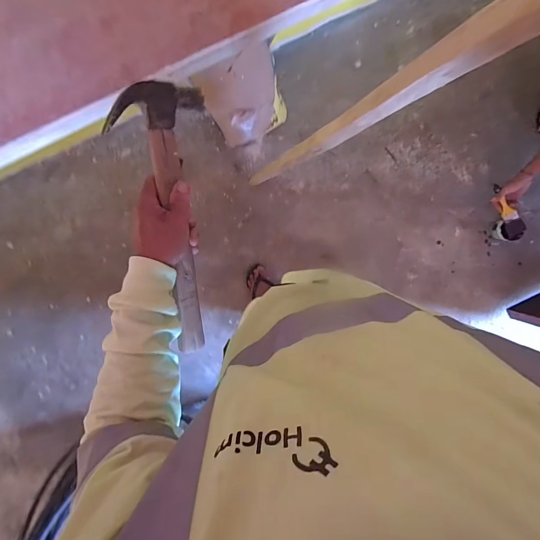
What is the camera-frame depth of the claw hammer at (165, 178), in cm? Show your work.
Edges: (177, 87), (179, 349)
Real size across the view ~ 34.2 cm
Size in the image = sqrt((179 - 177)**2 + (349 - 87)**2) = 262 px
Focal length ~ 320 px
Depth = focal length * real size / size in the image = 320 * 34.2 / 262 = 41.8 cm
